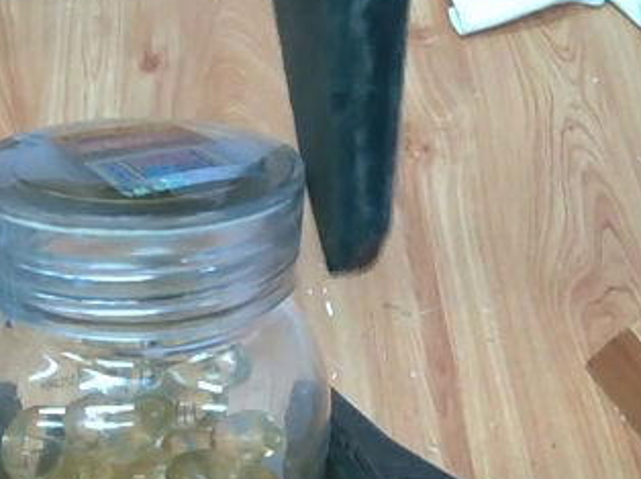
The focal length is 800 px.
How far does the camera sit from point column 129, row 321, in inches? Leave out the unit.
3.1
how much behind point column 78, row 198 is point column 503, row 406
Report lengths in inches. Leave out the unit.
13.1
Less than 39 inches from the camera: is that where point column 460, row 208 is? Answer yes or no.
Yes.
point column 411, row 316 or point column 17, row 359 nearer to camera
point column 17, row 359
Estimate how far from the lens point column 166, row 217 is. Report lengths in inches. Leave out the unit.
3.0
